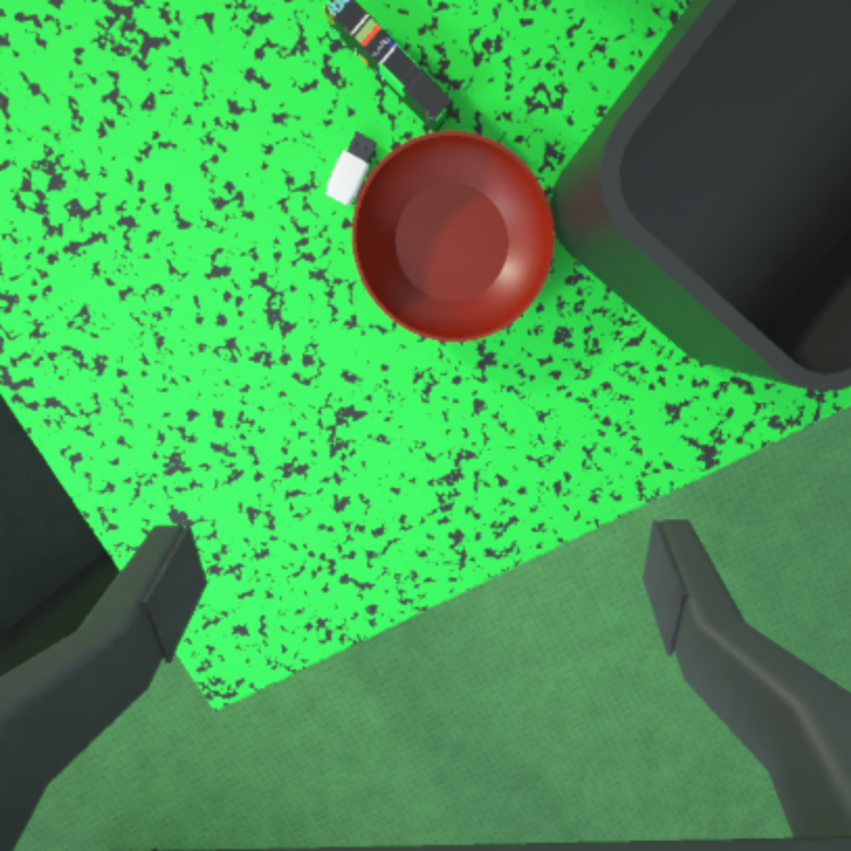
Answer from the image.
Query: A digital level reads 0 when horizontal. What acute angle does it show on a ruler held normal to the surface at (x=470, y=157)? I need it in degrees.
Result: 43
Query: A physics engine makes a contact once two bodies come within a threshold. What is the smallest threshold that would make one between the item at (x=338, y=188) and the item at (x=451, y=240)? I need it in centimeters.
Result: 1.4
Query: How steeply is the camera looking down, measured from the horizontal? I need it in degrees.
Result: 79
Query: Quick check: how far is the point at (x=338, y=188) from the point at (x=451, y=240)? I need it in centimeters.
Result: 6.4
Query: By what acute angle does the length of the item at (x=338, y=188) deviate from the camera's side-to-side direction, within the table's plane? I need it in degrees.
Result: 64
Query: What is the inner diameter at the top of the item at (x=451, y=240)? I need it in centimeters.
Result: 10.0
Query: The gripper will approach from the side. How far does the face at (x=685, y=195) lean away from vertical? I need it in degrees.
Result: 90
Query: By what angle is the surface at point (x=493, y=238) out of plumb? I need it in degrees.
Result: 90
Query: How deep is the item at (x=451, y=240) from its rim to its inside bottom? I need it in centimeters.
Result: 2.2
